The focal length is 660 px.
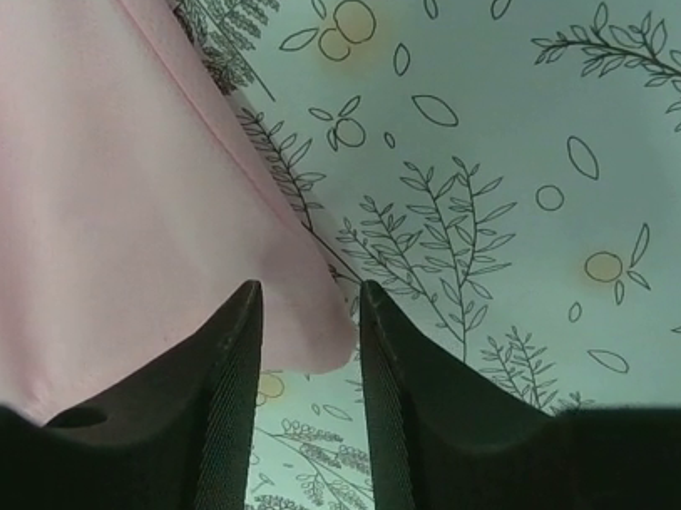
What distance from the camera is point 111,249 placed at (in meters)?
0.171

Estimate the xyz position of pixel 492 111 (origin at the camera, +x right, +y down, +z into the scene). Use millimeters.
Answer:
(31, -29, 133)

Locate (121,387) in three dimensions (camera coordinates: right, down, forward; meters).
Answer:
(-0.029, 0.017, 0.087)

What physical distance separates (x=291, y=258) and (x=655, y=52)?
90 millimetres

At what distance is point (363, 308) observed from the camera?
0.426ft

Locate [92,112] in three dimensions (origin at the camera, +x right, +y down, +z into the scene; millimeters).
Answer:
(-57, -33, 147)

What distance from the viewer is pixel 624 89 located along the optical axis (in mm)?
126

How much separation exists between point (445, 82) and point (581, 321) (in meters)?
0.070

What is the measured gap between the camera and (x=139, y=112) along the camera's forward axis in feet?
0.475

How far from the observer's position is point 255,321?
12.8 cm

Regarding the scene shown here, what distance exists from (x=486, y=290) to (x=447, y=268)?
0.011 meters

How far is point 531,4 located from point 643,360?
0.094 m

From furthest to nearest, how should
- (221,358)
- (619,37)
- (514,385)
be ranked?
1. (514,385)
2. (619,37)
3. (221,358)

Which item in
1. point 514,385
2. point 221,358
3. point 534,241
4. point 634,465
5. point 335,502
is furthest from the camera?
point 335,502

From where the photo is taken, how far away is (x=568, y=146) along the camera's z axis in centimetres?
13.5

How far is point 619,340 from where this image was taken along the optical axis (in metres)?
0.163

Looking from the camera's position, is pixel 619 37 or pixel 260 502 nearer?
pixel 619 37

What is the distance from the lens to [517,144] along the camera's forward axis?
0.137 m

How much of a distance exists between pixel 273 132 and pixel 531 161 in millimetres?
55

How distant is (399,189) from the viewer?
147 mm

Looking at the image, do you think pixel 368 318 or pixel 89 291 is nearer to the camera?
pixel 368 318

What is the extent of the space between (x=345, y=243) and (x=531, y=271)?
1.72 inches

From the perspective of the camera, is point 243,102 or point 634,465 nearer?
point 634,465
